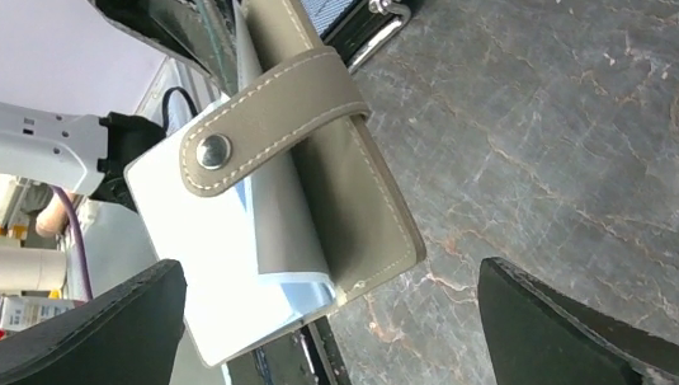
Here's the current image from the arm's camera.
Distance of the spot at column 354, row 267 from the lens? (Unit: cm) 15.1
Answer this for the image: the spot at column 14, row 262 closer to the camera than the spot at column 552, row 371? Return a boolean. False
Estimate the camera's range to the spot at column 527, row 120. (Unit: cm) 35.6
If you stretched a string from the spot at column 354, row 267 straight to the spot at column 552, row 371, how long would it be? (Unit: cm) 6.3
